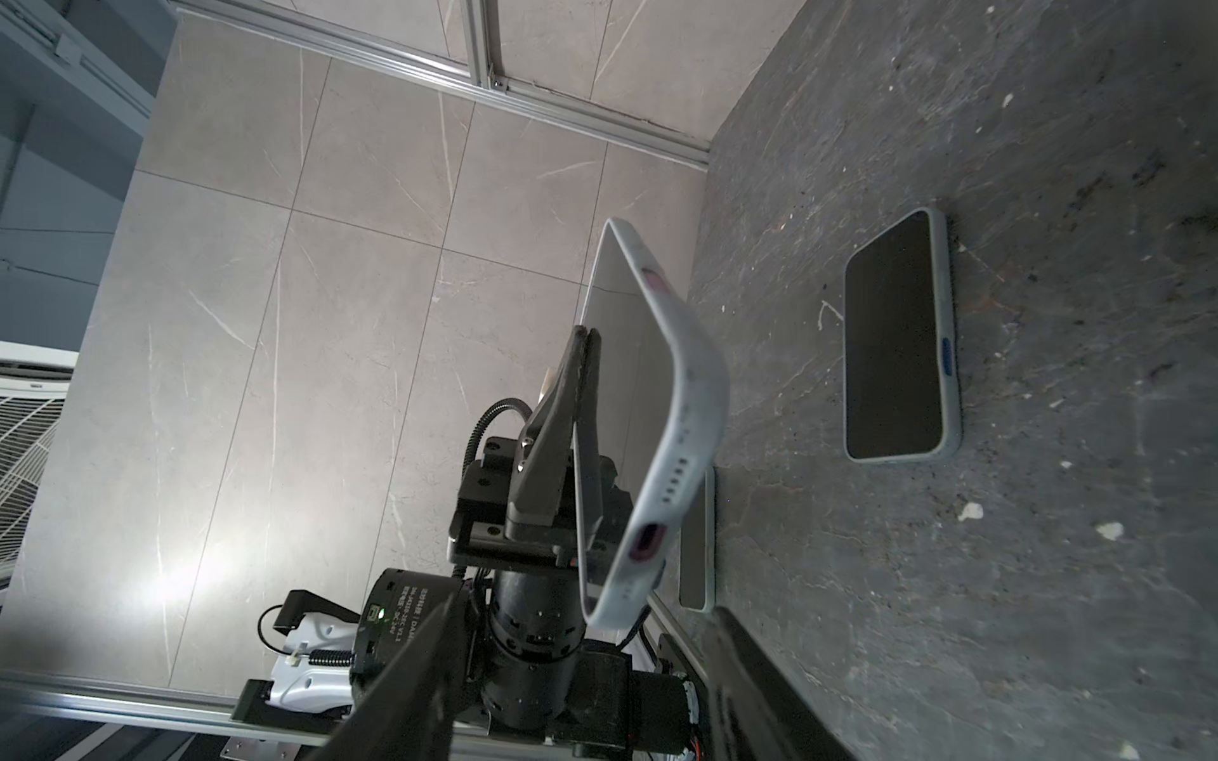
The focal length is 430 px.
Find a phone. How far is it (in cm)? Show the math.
Position in the image: (903, 384)
Edge pixels: (896, 223), (903, 461)
Apparent size = sqrt((903 - 896)^2 + (461 - 223)^2) = 238 px
Real size ≈ 14.8 cm
Depth = focal length * real size / apparent size = 430 * 14.8 / 238 = 26.7 cm
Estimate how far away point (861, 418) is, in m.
0.285
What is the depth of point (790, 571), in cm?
34.0
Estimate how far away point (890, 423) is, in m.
0.263
